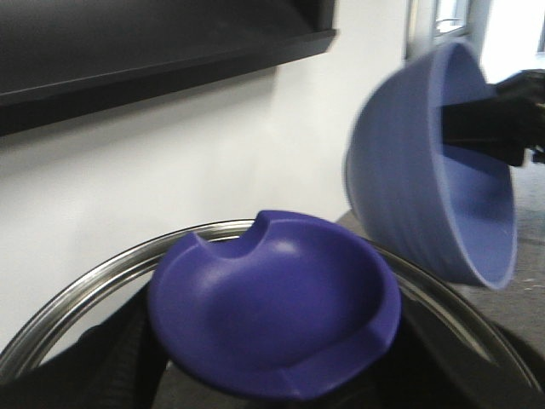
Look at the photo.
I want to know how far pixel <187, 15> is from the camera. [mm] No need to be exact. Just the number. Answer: 320
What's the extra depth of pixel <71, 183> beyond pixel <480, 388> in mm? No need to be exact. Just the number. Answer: 249
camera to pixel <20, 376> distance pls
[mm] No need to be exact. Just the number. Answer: 65
